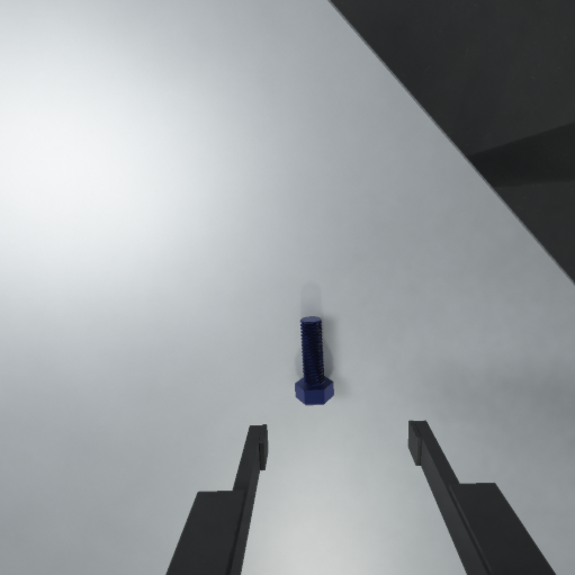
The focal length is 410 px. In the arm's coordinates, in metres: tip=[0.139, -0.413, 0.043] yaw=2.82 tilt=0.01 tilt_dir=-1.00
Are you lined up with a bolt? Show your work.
Bolt: pixel (313, 366)
Going straight down, the gripper lands at: (327, 340)
Offset right in the image ≈ -0.011 m
Offset up in the image ≈ -0.012 m
Image right, in the arm's axes = (cos(yaw), sin(yaw)) = (cos(2.82), sin(2.82)) = (-0.949, 0.316)
Image up, in the arm's axes = (-sin(yaw), cos(yaw)) = (-0.316, -0.949)
Move = offset right · image right + offset up · image up = -0.011 · (-0.949, 0.316) + (-0.012) · (-0.316, -0.949) = (0.014, 0.008) m
Target = tip + move = (0.139, -0.413) + (0.014, 0.008) = (0.153, -0.405) m
Length of the move = √(0.014² + 0.008²) = 0.016 m
Lined up (within 0.02 m)? 0.016 < 0.02, so yes
